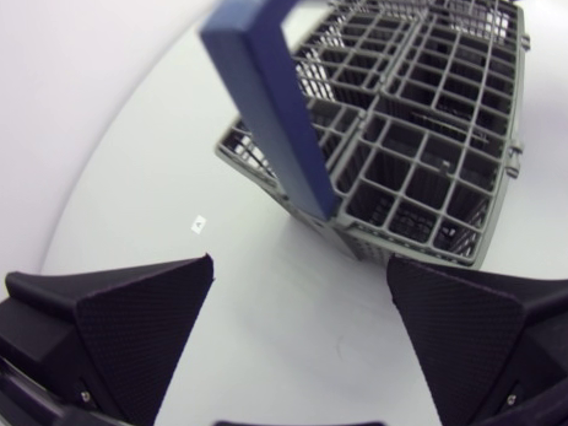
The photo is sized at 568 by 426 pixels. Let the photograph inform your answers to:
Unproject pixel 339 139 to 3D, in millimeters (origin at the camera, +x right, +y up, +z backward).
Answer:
(27, 36, -130)

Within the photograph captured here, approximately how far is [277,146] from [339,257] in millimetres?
168

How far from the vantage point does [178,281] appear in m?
0.079

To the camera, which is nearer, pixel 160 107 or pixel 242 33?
pixel 242 33

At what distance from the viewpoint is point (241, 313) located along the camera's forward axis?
0.243 meters

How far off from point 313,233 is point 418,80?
0.154 m

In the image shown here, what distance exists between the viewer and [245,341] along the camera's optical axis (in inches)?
9.13

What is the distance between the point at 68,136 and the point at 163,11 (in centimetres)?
34.0

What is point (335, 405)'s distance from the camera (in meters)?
0.185

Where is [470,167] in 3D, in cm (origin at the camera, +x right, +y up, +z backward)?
(8.4, 1.9, -10.4)

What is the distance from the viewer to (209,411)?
0.717 feet

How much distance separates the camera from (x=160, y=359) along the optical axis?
0.068 m

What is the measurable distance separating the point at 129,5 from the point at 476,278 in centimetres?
66.1

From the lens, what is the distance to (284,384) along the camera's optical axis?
0.677 ft

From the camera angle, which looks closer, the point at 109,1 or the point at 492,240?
the point at 492,240

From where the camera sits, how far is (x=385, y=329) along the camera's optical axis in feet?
0.635

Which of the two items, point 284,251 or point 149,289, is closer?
point 149,289

